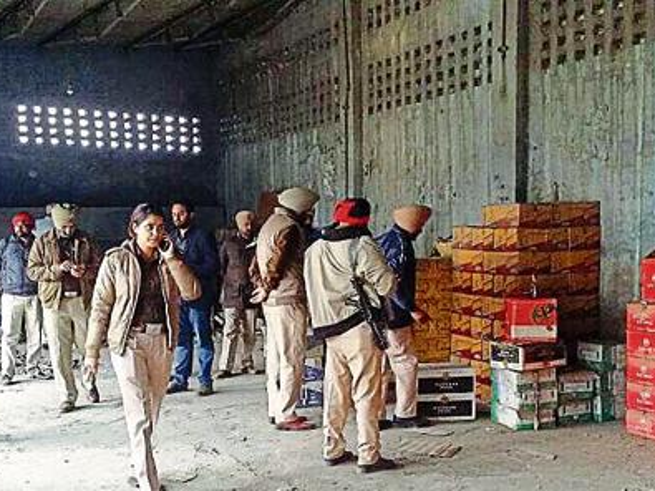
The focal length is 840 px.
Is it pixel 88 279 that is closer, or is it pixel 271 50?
pixel 88 279

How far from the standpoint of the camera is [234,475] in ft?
16.1

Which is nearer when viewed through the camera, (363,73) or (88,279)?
(88,279)

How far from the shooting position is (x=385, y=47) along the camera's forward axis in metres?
9.62

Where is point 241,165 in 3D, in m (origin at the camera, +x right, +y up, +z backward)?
(-1.38, 1.29, -13.41)

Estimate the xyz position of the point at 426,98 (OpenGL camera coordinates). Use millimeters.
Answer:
(1062, 1567, -8930)

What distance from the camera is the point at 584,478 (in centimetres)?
469

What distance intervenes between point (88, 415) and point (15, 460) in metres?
1.26

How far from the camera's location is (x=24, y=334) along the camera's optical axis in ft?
32.9

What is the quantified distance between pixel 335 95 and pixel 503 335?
17.4ft

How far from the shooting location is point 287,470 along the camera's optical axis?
4.98 metres

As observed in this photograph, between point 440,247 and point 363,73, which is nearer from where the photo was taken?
point 440,247

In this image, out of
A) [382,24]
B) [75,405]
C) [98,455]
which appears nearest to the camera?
[98,455]

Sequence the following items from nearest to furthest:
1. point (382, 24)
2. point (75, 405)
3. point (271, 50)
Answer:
point (75, 405) < point (382, 24) < point (271, 50)

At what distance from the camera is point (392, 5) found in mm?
9498

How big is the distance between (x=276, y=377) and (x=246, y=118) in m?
7.73

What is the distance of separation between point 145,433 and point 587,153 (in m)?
4.27

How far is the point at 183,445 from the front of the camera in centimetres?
559

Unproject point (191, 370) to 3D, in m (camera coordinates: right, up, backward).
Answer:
(-1.27, -1.17, -7.87)

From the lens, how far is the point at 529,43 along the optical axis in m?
7.39

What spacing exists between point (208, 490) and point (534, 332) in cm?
263

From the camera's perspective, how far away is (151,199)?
45.2 ft

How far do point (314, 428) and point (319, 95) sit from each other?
19.9 ft
